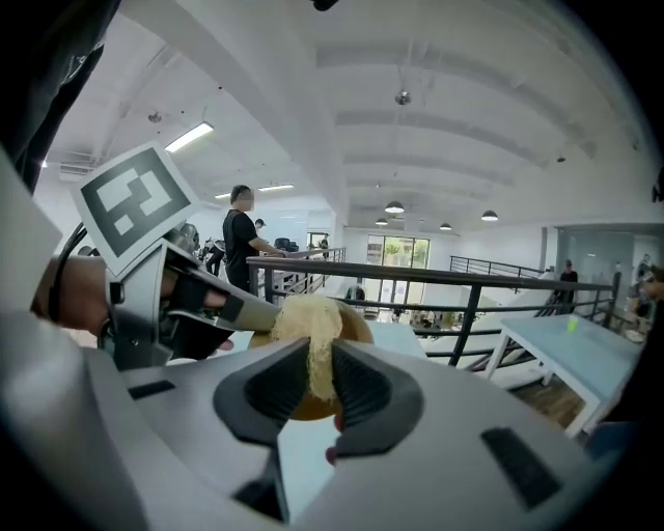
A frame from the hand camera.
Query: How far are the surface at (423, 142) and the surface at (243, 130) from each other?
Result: 395.4 cm
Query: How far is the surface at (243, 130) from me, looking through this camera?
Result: 253.5 cm
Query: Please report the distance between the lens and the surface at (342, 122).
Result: 245.0 cm
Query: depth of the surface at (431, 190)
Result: 454.6 cm
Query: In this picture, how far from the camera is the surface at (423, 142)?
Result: 260.2 cm
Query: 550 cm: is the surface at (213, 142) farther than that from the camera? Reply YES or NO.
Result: NO
